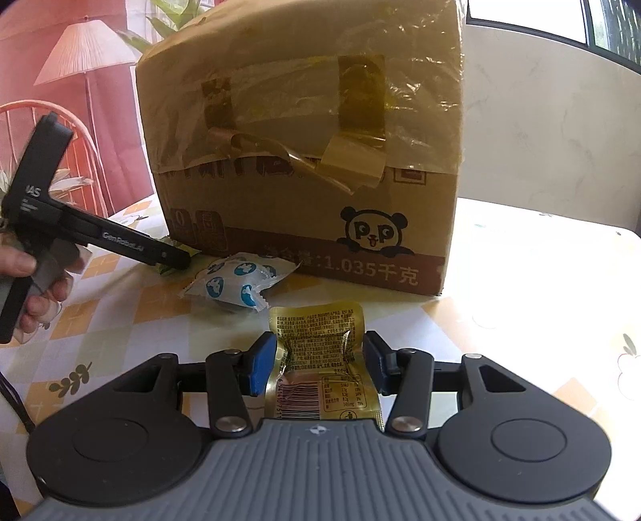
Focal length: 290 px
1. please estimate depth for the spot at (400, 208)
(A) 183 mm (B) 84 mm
A
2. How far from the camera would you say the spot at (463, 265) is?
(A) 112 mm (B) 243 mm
B
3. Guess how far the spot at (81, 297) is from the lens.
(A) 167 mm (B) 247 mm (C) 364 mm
B
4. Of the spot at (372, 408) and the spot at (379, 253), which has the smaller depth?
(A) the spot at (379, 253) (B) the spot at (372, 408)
B
